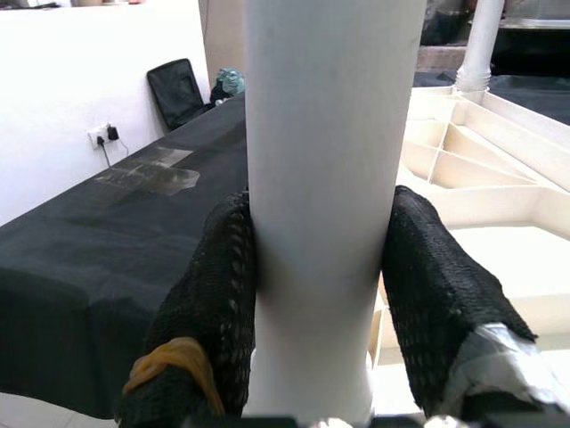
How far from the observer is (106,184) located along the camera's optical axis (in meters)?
0.473

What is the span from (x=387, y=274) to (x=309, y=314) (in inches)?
0.81

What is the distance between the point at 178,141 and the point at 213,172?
150 mm

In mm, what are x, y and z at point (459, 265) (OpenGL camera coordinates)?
(30, -10, -63)

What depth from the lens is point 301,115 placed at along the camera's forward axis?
0.066 m

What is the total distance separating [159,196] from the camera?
44.8cm

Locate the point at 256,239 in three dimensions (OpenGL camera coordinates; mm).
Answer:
(-7, -7, -82)

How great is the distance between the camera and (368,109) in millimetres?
65

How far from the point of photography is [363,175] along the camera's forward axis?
70mm

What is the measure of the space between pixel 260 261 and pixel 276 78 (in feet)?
0.133

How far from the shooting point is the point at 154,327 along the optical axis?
60 millimetres

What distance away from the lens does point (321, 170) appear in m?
0.069

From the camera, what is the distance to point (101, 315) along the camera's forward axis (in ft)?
0.924

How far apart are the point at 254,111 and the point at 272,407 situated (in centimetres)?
8.0

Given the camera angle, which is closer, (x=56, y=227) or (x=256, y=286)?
(x=256, y=286)

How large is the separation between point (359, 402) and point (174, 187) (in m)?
0.411

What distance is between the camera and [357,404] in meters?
0.104

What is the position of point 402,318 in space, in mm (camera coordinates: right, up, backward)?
(23, -22, -72)

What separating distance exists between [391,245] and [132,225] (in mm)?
364

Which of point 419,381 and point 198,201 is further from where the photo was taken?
point 198,201

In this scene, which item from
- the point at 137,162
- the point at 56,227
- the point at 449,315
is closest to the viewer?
the point at 449,315

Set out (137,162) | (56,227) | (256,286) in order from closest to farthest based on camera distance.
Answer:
(256,286), (56,227), (137,162)

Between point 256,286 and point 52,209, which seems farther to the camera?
point 52,209
